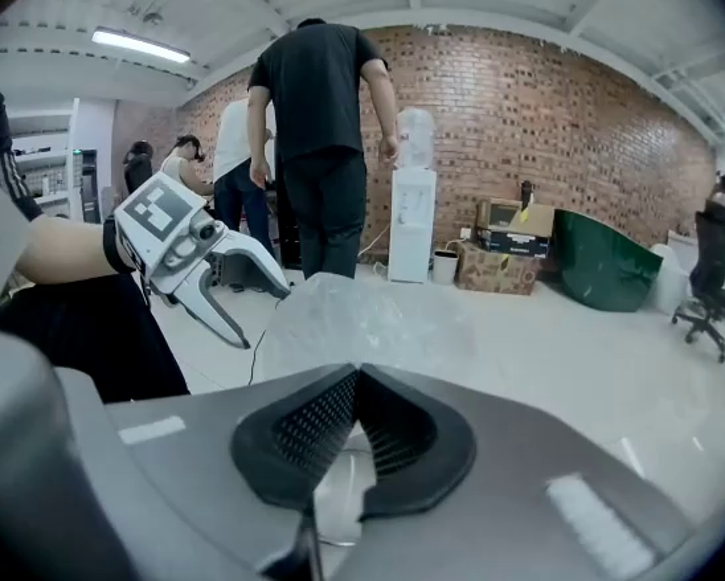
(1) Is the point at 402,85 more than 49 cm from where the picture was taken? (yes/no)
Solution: Yes.
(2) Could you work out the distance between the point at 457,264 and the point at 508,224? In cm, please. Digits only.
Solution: 49
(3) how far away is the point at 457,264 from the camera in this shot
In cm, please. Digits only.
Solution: 150
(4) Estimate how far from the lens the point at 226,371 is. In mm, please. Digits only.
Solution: 691
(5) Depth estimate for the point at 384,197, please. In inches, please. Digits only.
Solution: 67
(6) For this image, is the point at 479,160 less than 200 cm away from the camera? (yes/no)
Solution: Yes.
